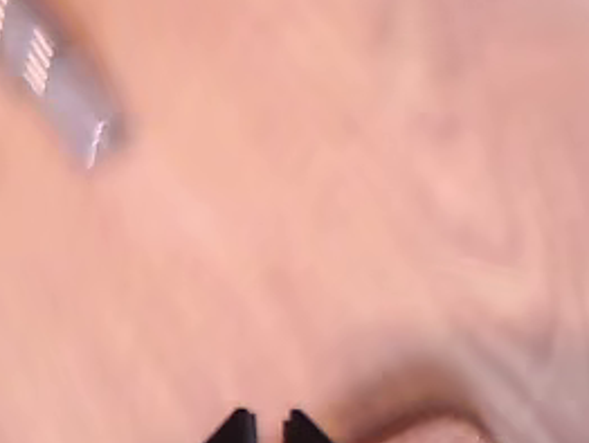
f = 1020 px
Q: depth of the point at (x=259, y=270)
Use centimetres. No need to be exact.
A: The depth is 27 cm.
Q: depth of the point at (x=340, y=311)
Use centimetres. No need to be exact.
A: The depth is 28 cm.
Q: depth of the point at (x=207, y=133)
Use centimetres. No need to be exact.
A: The depth is 27 cm.
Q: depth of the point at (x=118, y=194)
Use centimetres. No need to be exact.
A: The depth is 26 cm.
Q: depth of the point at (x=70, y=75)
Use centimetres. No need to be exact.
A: The depth is 26 cm.
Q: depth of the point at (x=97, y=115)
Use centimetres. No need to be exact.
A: The depth is 26 cm.
